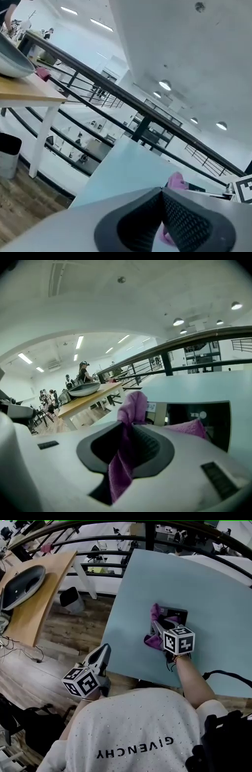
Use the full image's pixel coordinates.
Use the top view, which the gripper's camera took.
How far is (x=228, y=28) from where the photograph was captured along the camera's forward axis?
1356mm

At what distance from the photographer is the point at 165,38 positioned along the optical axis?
3.00 metres

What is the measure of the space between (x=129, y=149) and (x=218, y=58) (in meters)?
3.34

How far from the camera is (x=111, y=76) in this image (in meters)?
5.44

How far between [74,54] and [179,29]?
13.944 feet

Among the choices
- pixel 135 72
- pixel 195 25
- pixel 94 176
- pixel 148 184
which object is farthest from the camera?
pixel 135 72

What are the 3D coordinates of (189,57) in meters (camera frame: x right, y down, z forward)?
(1.828, -2.202, 2.974)

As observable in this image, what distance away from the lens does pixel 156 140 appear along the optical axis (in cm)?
810.5

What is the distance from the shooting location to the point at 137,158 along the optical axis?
59.9cm

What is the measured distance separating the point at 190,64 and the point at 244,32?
80.79 inches

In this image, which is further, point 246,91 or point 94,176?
point 246,91

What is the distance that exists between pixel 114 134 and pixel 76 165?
243.14 inches

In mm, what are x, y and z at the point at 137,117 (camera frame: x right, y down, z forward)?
(801, -614, 8073)

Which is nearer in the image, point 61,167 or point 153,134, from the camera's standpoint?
point 61,167

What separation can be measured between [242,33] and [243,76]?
1151mm

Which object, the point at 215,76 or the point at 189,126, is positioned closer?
the point at 215,76

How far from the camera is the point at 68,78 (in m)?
2.34

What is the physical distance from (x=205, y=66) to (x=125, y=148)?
3.65m

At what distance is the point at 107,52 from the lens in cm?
503.2

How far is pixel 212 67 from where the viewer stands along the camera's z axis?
252.8 cm

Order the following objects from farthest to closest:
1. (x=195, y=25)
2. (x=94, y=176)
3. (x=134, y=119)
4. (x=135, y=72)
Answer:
(x=134, y=119) → (x=135, y=72) → (x=195, y=25) → (x=94, y=176)

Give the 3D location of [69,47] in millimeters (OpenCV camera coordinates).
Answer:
(-2616, -3261, 4566)

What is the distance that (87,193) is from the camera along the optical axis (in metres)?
0.26
